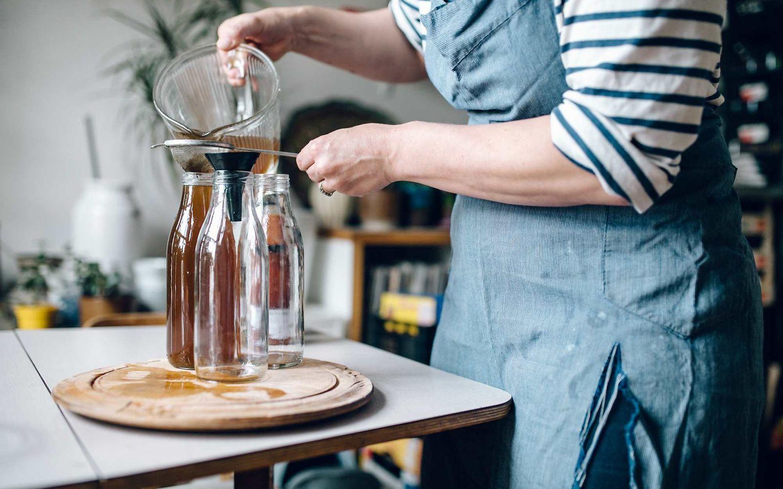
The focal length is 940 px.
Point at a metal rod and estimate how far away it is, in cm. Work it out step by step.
Location: (92, 147)
Endpoints: (87, 114), (96, 179)
Apparent span = √((96 - 87)² + (179 - 114)²) = 66 px
Physical span ≈ 18.1 cm
Distance = focal length · physical span / apparent span = 940 · 18.1 / 66 = 257.8 cm
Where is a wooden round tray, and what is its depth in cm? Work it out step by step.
Location: (211, 398)
Endpoints: (54, 396), (371, 396)
Apparent span = 371 - 54 = 317 px
Physical span ≈ 34.9 cm
Distance = focal length · physical span / apparent span = 940 · 34.9 / 317 = 103.5 cm
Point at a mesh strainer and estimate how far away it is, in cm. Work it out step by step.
Location: (203, 147)
Endpoints: (152, 145), (297, 155)
Apparent span = √((297 - 152)² + (155 - 145)²) = 145 px
Physical span ≈ 18.4 cm
Distance = focal length · physical span / apparent span = 940 · 18.4 / 145 = 119.3 cm
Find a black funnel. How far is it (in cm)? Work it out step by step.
Location: (238, 186)
Endpoints: (232, 152), (237, 221)
Apparent span = √((237 - 232)² + (221 - 152)²) = 69 px
Physical span ≈ 8.1 cm
Distance = focal length · physical span / apparent span = 940 · 8.1 / 69 = 110.3 cm
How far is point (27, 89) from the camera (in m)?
2.536
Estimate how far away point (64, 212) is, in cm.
263.4
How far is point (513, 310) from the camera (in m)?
1.191
